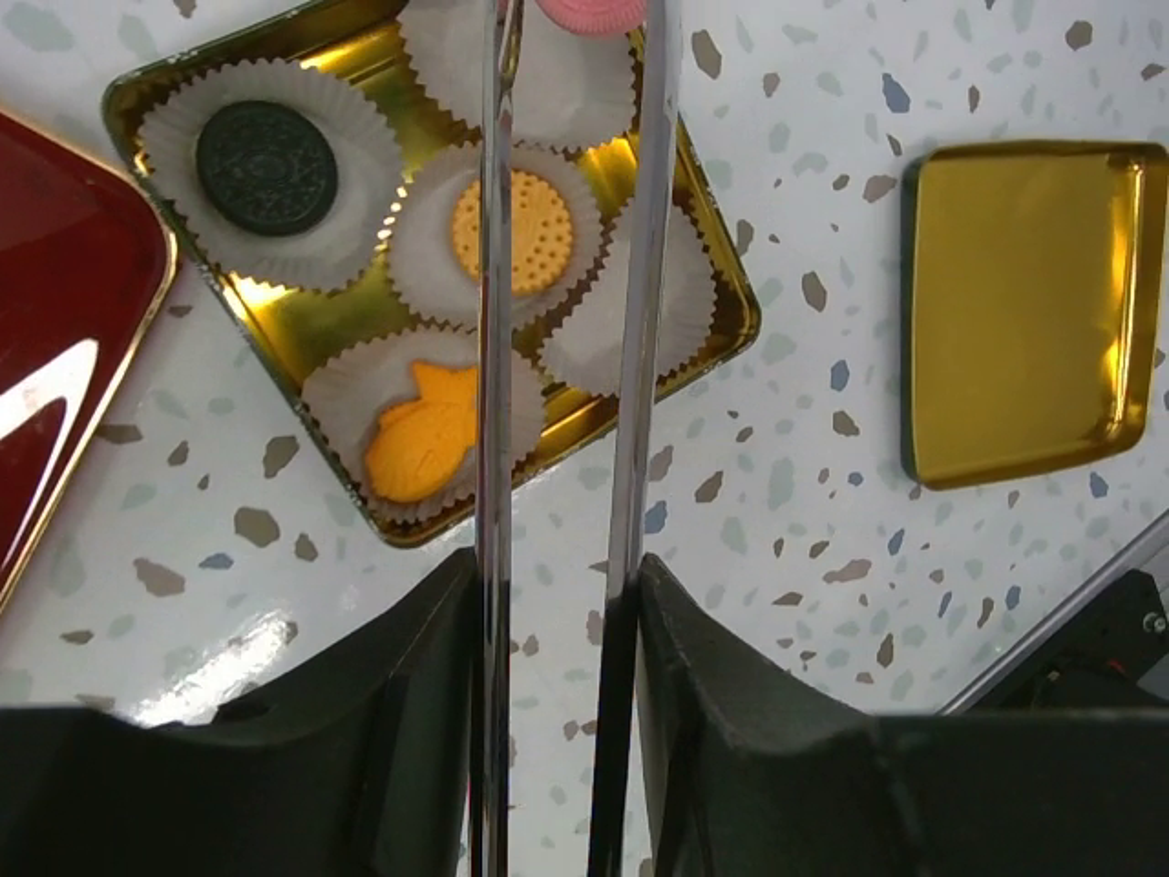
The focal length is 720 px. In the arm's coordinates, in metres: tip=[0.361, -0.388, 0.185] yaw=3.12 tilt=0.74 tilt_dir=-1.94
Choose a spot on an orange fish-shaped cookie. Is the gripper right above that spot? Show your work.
Orange fish-shaped cookie: pixel (424, 455)
Spot straight below the gripper: (461, 453)
Error right in the picture ≈ -0.014 m
Error up in the picture ≈ 0.000 m
Picture right, in the arm's axes = (cos(yaw), sin(yaw)) = (cos(3.12), sin(3.12)) = (-1.000, 0.022)
Picture up, in the arm's axes = (-sin(yaw), cos(yaw)) = (-0.022, -1.000)
Move = error right × picture right + error up × picture up = -0.014 × (-1.000, 0.022) + 0.000 × (-0.022, -1.000) = (0.014, 0.000) m
Target = tip + move = (0.361, -0.388) + (0.014, 0.000) = (0.375, -0.388) m
Distance to move = √(0.014² + 0.000²) = 0.014 m
Lined up (within 0.02 m)? 0.014 < 0.02, so yes
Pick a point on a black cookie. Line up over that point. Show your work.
Black cookie: pixel (267, 165)
Spot straight below the gripper: (461, 453)
Error right in the picture ≈ -0.065 m
Error up in the picture ≈ 0.105 m
Picture right, in the arm's axes = (cos(yaw), sin(yaw)) = (cos(3.12), sin(3.12)) = (-1.000, 0.022)
Picture up, in the arm's axes = (-sin(yaw), cos(yaw)) = (-0.022, -1.000)
Move = error right × picture right + error up × picture up = -0.065 × (-1.000, 0.022) + 0.105 × (-0.022, -1.000) = (0.063, -0.106) m
Target = tip + move = (0.361, -0.388) + (0.063, -0.106) = (0.424, -0.494) m
Distance to move = √(0.063² + (-0.106)²) = 0.123 m
Already lined up (within 0.02 m)? 0.123 ≥ 0.02, so no
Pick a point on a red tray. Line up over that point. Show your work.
Red tray: pixel (55, 329)
Spot straight below the gripper: (461, 453)
Error right in the picture ≈ -0.139 m
Error up in the picture ≈ 0.048 m
Picture right, in the arm's axes = (cos(yaw), sin(yaw)) = (cos(3.12), sin(3.12)) = (-1.000, 0.022)
Picture up, in the arm's axes = (-sin(yaw), cos(yaw)) = (-0.022, -1.000)
Move = error right × picture right + error up × picture up = -0.139 × (-1.000, 0.022) + 0.048 × (-0.022, -1.000) = (0.138, -0.051) m
Target = tip + move = (0.361, -0.388) + (0.138, -0.051) = (0.499, -0.439) m
Distance to move = √(0.138² + (-0.051)²) = 0.147 m
Already lined up (within 0.02 m)? 0.147 ≥ 0.02, so no
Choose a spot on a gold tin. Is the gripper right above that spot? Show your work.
Gold tin: pixel (729, 329)
Spot straight below the gripper: (461, 453)
Error right in the picture ≈ 0.109 m
Error up in the picture ≈ 0.049 m
Picture right, in the arm's axes = (cos(yaw), sin(yaw)) = (cos(3.12), sin(3.12)) = (-1.000, 0.022)
Picture up, in the arm's axes = (-sin(yaw), cos(yaw)) = (-0.022, -1.000)
Move = error right × picture right + error up × picture up = 0.109 × (-1.000, 0.022) + 0.049 × (-0.022, -1.000) = (-0.110, -0.047) m
Target = tip + move = (0.361, -0.388) + (-0.110, -0.047) = (0.251, -0.435) m
Distance to move = √((-0.110)² + (-0.047)²) = 0.120 m
Lined up (within 0.02 m)? 0.120 ≥ 0.02, so no
